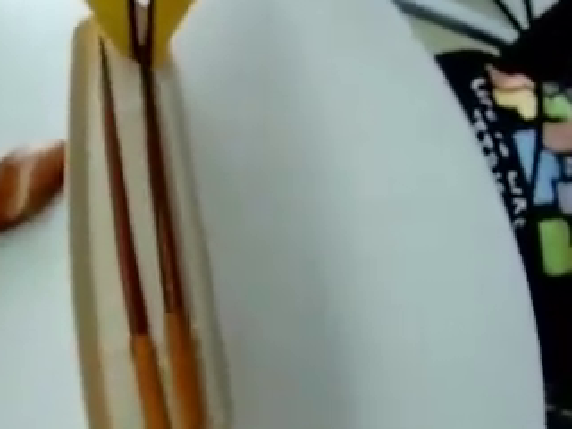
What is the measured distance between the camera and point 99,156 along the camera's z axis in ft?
0.540

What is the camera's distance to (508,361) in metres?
0.164

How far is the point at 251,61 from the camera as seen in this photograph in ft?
0.662

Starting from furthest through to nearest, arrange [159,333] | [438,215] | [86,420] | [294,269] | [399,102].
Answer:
1. [399,102]
2. [438,215]
3. [294,269]
4. [159,333]
5. [86,420]

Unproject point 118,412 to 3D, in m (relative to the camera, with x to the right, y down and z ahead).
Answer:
(-0.065, 0.079, 0.124)

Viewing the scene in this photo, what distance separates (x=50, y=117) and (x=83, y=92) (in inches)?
0.89

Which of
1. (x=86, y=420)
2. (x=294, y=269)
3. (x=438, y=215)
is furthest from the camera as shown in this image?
(x=438, y=215)

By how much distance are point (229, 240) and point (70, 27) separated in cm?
18.5

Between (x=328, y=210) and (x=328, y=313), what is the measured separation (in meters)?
0.047

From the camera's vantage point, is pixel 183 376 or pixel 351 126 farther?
pixel 351 126

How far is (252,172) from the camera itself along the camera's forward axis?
17.4 centimetres

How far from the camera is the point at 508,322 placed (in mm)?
172

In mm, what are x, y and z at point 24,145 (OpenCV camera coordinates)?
(-135, -43, 161)

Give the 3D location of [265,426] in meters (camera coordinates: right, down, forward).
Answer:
(-0.005, 0.085, 0.134)

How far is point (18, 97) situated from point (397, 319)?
237mm

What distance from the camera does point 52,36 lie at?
0.194 meters

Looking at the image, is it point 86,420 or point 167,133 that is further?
point 167,133

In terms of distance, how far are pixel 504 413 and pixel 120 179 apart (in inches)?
8.99

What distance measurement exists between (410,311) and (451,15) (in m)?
0.407

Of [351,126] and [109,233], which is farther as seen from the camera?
[351,126]

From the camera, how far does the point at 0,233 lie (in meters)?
0.142

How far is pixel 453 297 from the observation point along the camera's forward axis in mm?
170

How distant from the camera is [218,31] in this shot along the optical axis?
0.209 m
